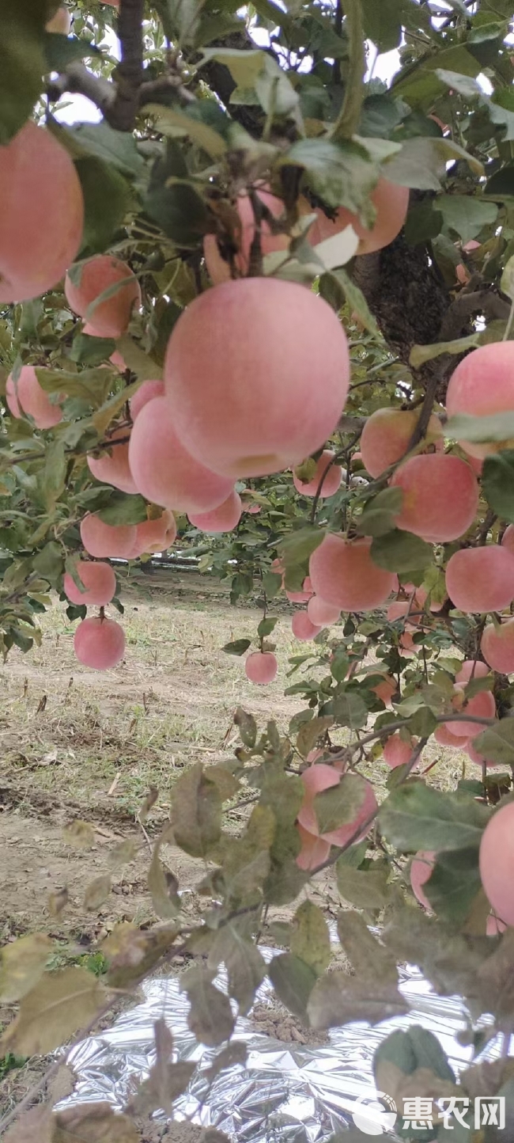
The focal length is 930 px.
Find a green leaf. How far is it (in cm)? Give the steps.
Location: (431, 818)
Edge pixels: (379, 813), (485, 824)
Span in pixels = √((485 - 379)² + (824 - 813)²) = 107 px
Real span ≈ 6.6 cm
Distance from the camera = focal length × real span / span in pixels = 930 × 6.6 / 107 = 57.4 cm
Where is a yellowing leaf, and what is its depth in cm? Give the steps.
Location: (311, 937)
Edge pixels: (304, 901), (319, 975)
Span in pixels = √((319 - 304)² + (975 - 901)²) = 76 px
Real span ≈ 4.9 cm
Distance from the camera = focal length × real span / span in pixels = 930 × 4.9 / 76 = 60.0 cm
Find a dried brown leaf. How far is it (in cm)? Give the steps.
Location: (195, 813)
Edge pixels: (195, 762), (198, 856)
Span in pixels = √((198 - 195)² + (856 - 762)²) = 94 px
Real span ≈ 6.1 cm
Distance from the camera = focal length × real span / span in pixels = 930 × 6.1 / 94 = 60.4 cm
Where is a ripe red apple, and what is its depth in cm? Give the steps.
Location: (256, 376)
Edge pixels: (226, 474), (285, 282)
Span in pixels = √((285 - 226)² + (474 - 282)²) = 201 px
Real span ≈ 9.3 cm
Distance from the camera = focal length × real span / span in pixels = 930 × 9.3 / 201 = 43.0 cm
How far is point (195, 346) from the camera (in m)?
0.427
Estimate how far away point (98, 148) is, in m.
0.456
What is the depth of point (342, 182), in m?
0.423
